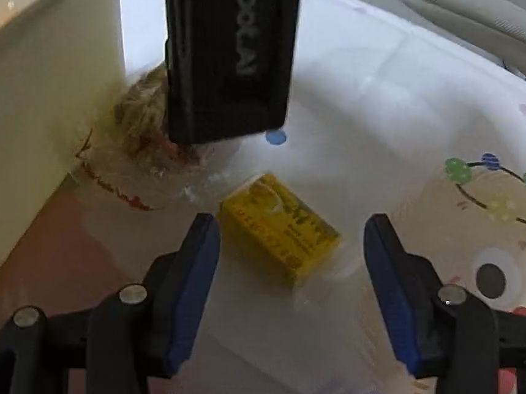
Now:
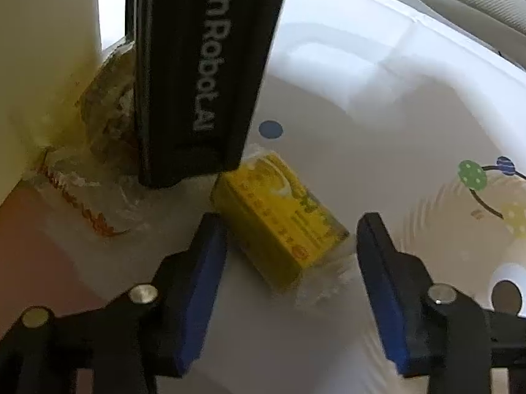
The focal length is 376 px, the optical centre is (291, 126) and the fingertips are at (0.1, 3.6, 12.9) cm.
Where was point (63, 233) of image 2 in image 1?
[97, 226]
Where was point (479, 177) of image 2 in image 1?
[464, 173]
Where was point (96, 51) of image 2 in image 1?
[121, 76]
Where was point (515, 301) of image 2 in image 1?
[499, 284]
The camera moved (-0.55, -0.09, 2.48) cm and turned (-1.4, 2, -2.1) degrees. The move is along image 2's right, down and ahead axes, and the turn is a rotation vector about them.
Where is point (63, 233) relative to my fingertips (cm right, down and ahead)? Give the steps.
Same point in image 1: (97, 226)
Lens distortion: too large to triangulate
Depth by eye: about 11.5 cm
Right of the camera: about -8.3 cm
Down from the camera: about 3.9 cm
Offset = (right, down, depth) - fingertips = (-8.3, 3.9, 11.5) - (0.1, 3.6, 12.9) = (-8.4, 0.3, -1.4) cm
Would closing now pinch that exact spot? no
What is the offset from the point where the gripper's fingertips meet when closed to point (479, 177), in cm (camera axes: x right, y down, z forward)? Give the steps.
Same point in image 1: (464, 173)
Lens distortion: too large to triangulate
Depth by eye: about 16.5 cm
Right of the camera: about 9.2 cm
Down from the camera: about 2.5 cm
Offset = (right, down, depth) - fingertips = (9.2, 2.5, 16.5) - (0.1, 3.6, 12.9) = (9.1, -1.1, 3.6) cm
Would closing now pinch that exact spot? no
